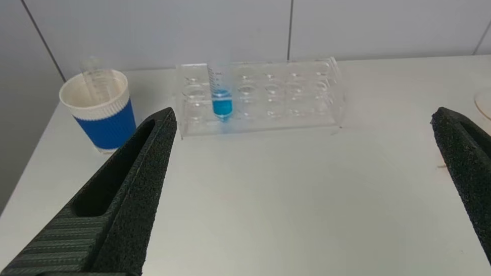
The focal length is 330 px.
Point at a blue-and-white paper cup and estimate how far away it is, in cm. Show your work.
Location: (105, 119)
Edge pixels: (79, 124), (128, 87)
Span in the image = sqrt((128 - 79)**2 + (124 - 87)**2) = 61 px
Physical span ~ 7.1 cm
Distance from the camera = focal length * physical span / span in the image = 330 * 7.1 / 61 = 38.4 cm
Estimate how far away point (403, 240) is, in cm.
37.4
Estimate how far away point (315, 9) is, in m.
0.56
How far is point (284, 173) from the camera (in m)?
0.44
